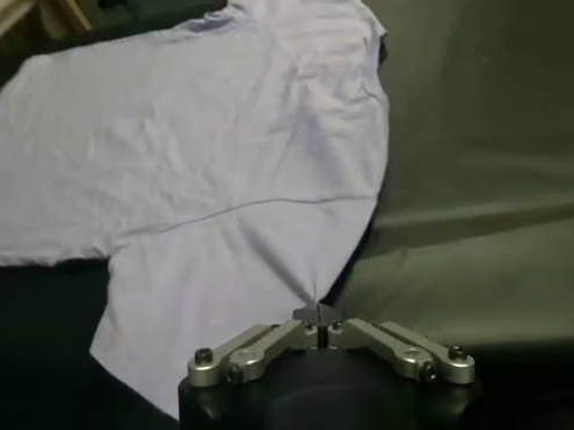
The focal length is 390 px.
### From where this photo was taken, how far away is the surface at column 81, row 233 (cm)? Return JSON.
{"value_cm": 34.0}

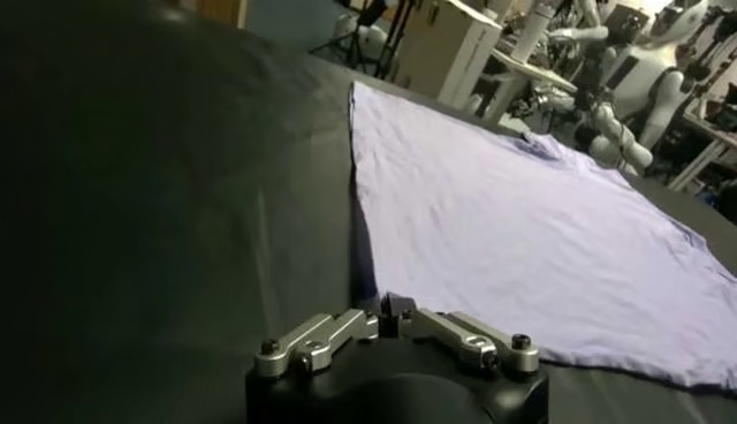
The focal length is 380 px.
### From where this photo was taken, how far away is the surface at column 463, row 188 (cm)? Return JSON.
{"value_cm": 41.5}

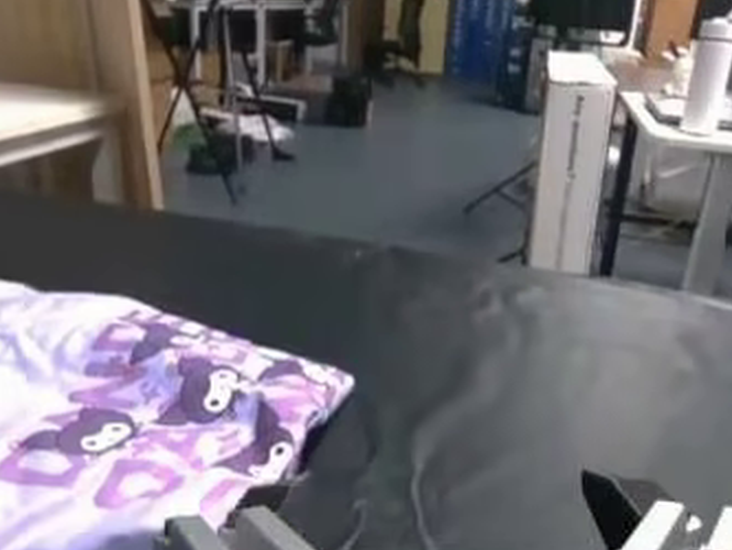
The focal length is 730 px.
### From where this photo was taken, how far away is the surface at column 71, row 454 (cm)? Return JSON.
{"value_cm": 33.6}

